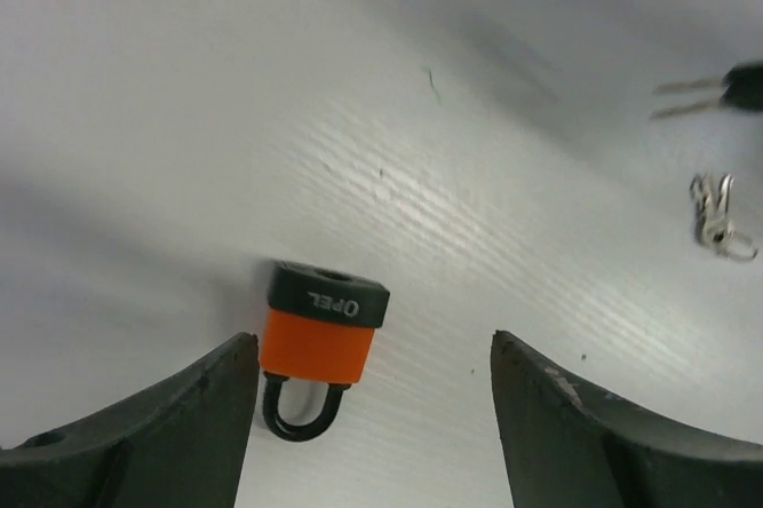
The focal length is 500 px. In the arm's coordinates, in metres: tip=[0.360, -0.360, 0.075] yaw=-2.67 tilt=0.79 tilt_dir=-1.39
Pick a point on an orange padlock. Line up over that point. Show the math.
Orange padlock: pixel (326, 303)
Where the gripper would land: (344, 311)
Error right in the image ≈ -0.007 m
Error up in the image ≈ 0.004 m
Image right, in the arm's axes = (cos(yaw), sin(yaw)) = (cos(-2.67), sin(-2.67)) = (-0.891, -0.454)
Image up, in the arm's axes = (-sin(yaw), cos(yaw)) = (0.454, -0.891)
Move = error right × image right + error up × image up = -0.007 × (-0.891, -0.454) + 0.004 × (0.454, -0.891) = (0.008, 0.000) m
New position = tip + move = (0.360, -0.360) + (0.008, 0.000) = (0.368, -0.360) m
Distance to move = √(0.008² + 0.000²) = 0.008 m
Lined up already (within 0.02 m)? 0.008 < 0.02, so yes
